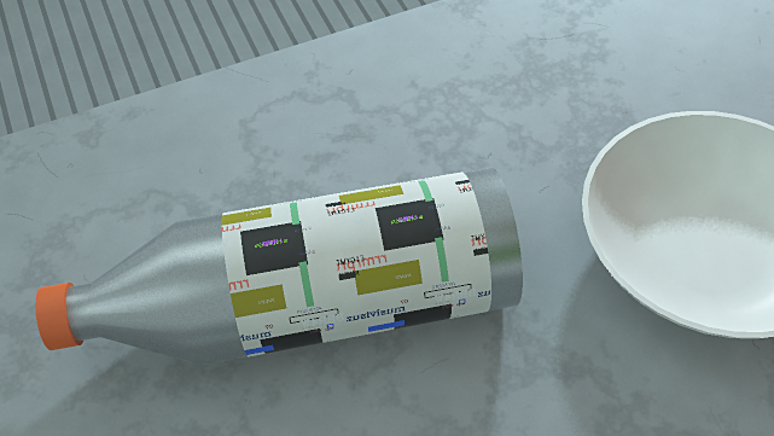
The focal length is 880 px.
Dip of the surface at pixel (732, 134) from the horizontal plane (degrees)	57
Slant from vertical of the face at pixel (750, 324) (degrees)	48
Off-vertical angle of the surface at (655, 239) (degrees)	90
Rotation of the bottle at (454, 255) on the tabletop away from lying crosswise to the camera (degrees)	11
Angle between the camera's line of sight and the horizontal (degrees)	54
